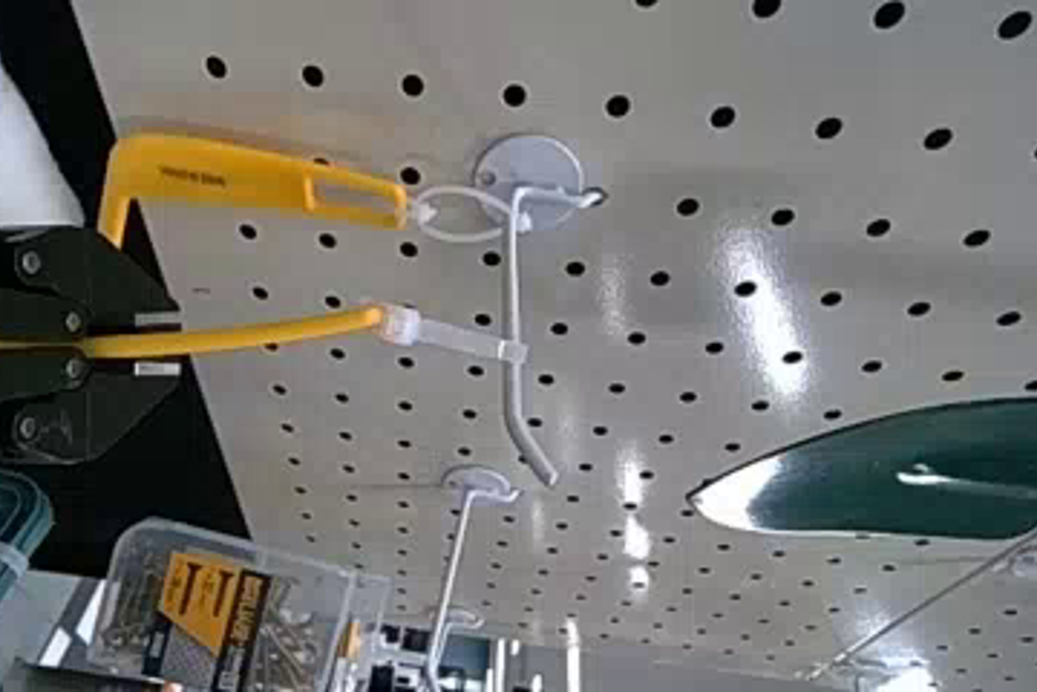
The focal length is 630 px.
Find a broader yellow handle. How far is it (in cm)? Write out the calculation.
Pixel: (171, 165)
Endpoints: (105, 191), (361, 175)
Span in the image = √((361 - 105)² + (191 - 175)²) = 256 px
Physical span ≈ 8.1 cm
Distance = focal length × physical span / span in the image = 630 × 8.1 / 256 = 19.9 cm
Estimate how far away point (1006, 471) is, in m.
0.13
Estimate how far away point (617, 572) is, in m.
0.38
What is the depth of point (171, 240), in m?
0.23
